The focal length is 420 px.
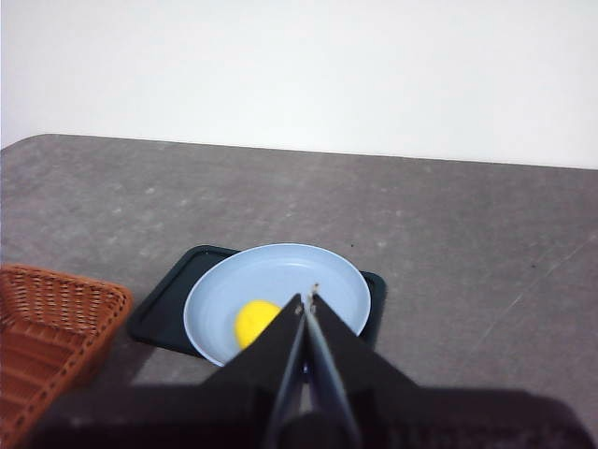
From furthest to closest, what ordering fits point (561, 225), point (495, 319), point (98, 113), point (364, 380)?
point (98, 113), point (561, 225), point (495, 319), point (364, 380)

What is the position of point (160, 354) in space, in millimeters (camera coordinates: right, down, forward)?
(-153, 137, 444)

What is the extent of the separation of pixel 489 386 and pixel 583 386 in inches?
3.38

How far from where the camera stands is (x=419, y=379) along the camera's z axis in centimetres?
40.5

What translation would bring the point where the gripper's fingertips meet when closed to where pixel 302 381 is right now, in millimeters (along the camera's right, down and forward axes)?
(-2, 14, -6)

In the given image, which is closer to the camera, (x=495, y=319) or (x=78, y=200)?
(x=495, y=319)

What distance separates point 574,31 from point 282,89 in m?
0.47

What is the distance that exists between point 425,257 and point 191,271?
30.6cm

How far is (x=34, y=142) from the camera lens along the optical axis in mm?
937

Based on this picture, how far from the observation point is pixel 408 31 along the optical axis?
2.247ft

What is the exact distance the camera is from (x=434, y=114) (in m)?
0.74

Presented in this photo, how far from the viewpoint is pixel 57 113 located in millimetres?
942

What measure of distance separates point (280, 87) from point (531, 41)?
1.368 ft

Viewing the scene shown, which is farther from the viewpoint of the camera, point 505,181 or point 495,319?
point 505,181

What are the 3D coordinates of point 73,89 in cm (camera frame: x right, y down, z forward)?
(-49.4, -28.3, 89.7)

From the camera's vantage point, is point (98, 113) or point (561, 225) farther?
point (98, 113)

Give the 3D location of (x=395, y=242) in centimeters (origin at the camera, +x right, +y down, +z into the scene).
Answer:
(12.4, 2.7, 58.3)

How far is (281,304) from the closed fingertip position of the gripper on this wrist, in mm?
369

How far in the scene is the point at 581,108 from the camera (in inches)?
26.93

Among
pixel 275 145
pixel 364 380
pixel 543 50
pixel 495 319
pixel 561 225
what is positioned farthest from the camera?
pixel 275 145

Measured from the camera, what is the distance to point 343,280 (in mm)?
494

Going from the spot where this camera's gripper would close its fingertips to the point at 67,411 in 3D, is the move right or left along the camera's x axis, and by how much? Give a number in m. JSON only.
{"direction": "left", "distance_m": 0.031}

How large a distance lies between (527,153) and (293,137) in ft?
1.40

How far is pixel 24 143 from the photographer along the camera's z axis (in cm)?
93.4

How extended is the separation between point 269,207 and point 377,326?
0.946ft

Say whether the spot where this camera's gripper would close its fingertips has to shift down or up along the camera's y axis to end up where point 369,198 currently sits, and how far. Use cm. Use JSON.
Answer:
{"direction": "up", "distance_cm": 6.9}

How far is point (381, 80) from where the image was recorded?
736 millimetres
